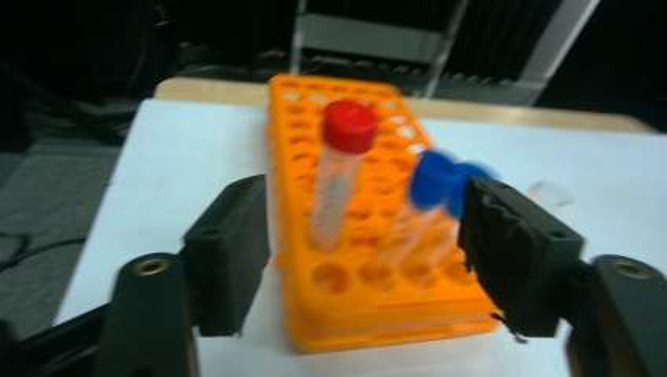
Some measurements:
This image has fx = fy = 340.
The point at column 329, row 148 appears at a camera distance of 4.9 inches.
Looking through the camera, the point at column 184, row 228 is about 8.8 inches away.
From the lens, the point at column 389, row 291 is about 6.3 inches away.
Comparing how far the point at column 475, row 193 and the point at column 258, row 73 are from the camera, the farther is the point at column 258, row 73.
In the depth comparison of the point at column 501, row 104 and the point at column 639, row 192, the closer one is the point at column 639, row 192.
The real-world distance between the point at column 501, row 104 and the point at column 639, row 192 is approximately 79.6 inches.
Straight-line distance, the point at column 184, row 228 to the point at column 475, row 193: 7.5 inches.
